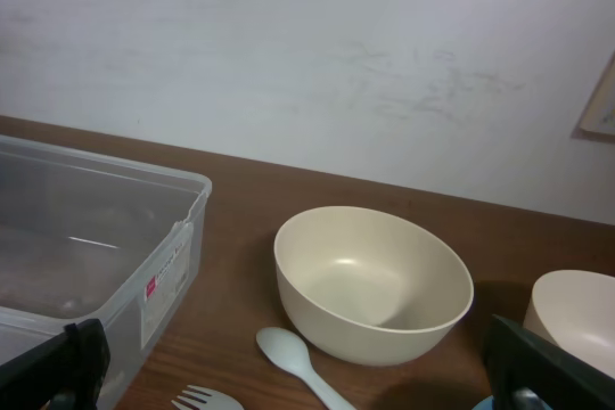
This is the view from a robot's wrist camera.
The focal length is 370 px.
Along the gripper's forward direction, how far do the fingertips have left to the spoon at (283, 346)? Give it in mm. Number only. 148
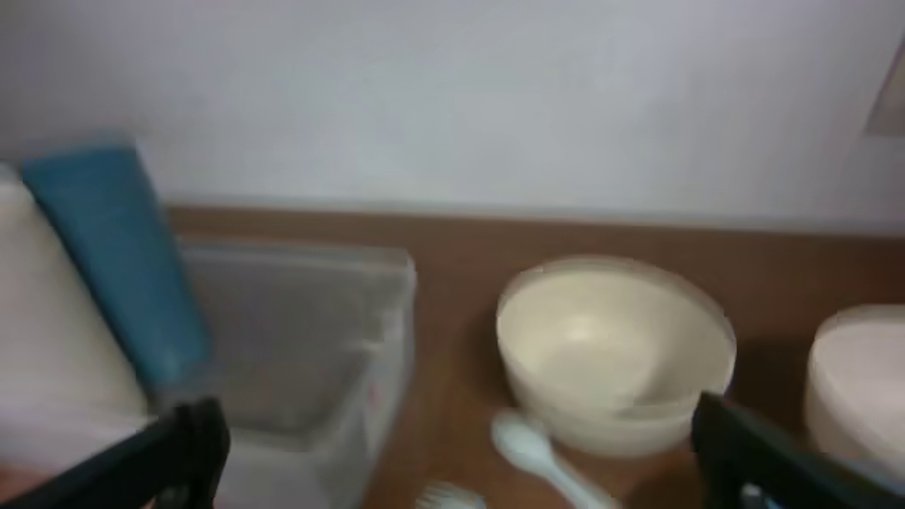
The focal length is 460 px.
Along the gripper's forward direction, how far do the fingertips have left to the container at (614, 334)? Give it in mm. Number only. 277
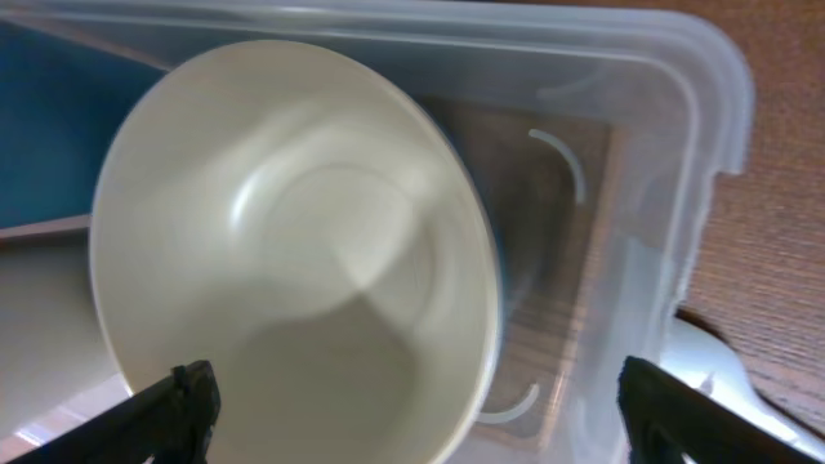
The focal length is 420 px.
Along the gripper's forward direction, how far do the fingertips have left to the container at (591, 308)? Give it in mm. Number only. 87
